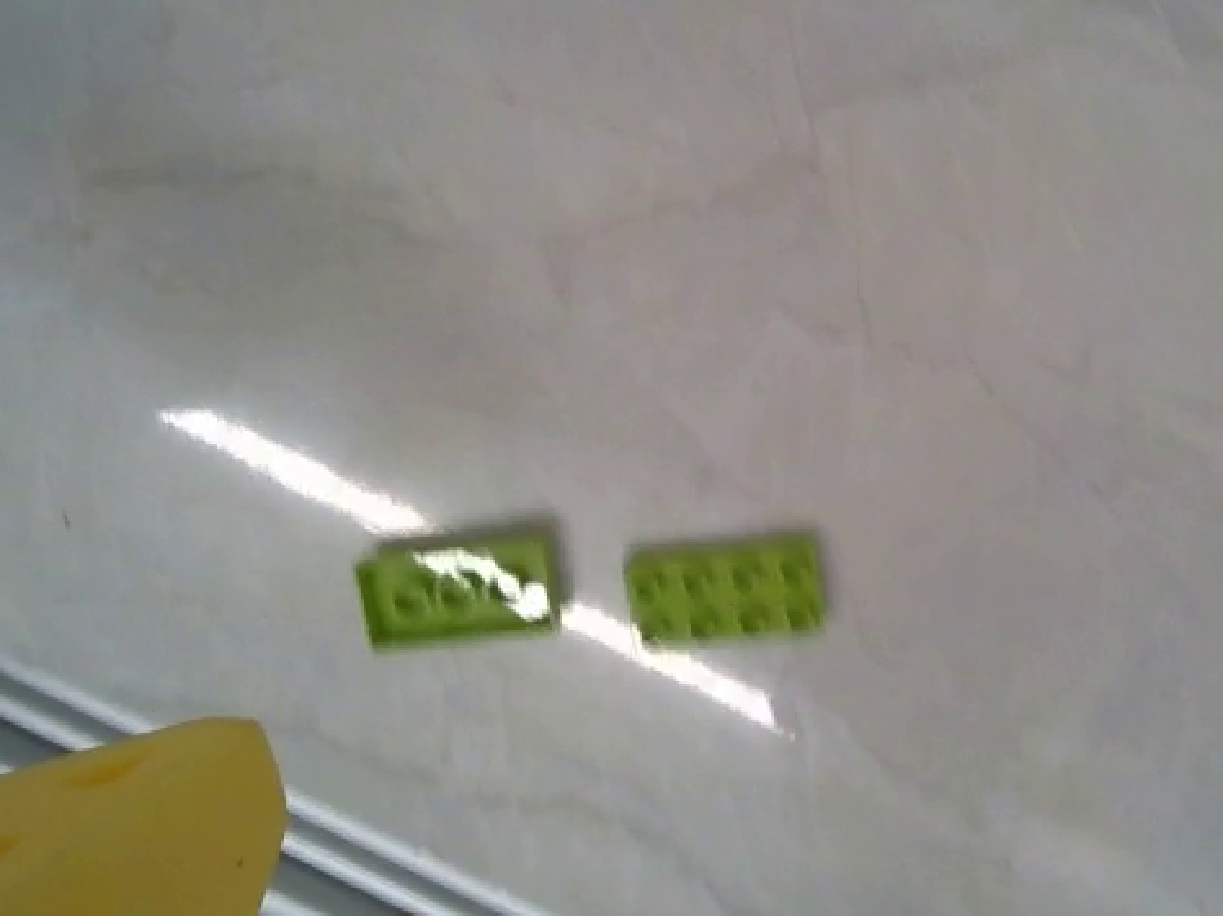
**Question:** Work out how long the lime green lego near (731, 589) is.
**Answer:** 62 mm

